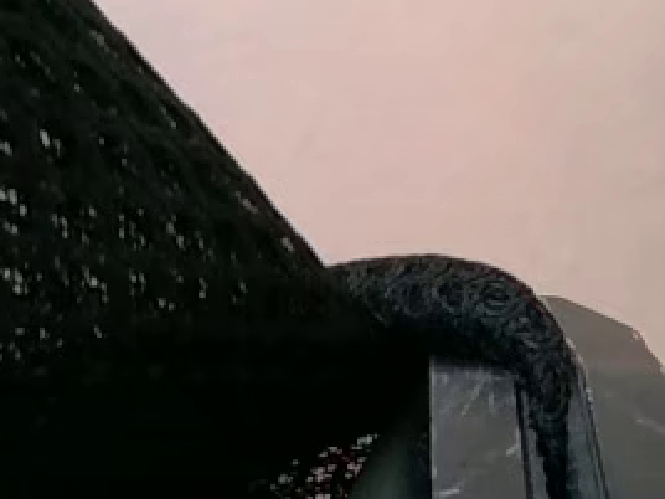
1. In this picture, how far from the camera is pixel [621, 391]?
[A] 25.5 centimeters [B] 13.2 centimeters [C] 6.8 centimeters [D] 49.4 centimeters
[C] 6.8 centimeters
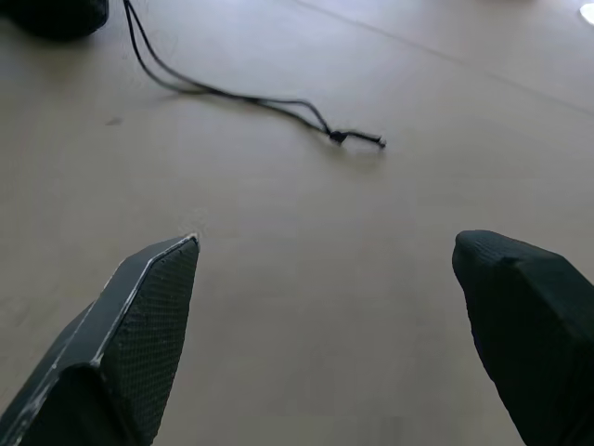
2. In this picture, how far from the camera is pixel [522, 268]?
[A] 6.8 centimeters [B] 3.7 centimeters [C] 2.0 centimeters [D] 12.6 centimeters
[A] 6.8 centimeters
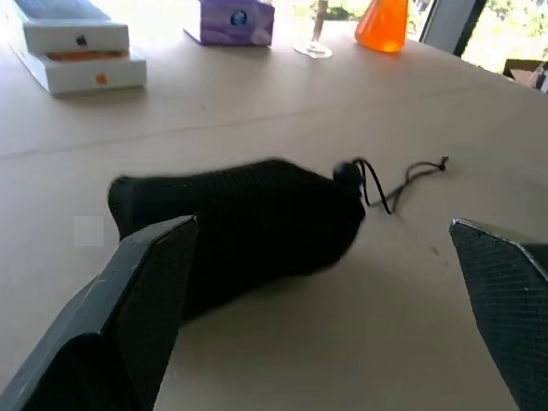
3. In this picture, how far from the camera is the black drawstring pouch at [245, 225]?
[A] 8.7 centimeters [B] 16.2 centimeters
[B] 16.2 centimeters
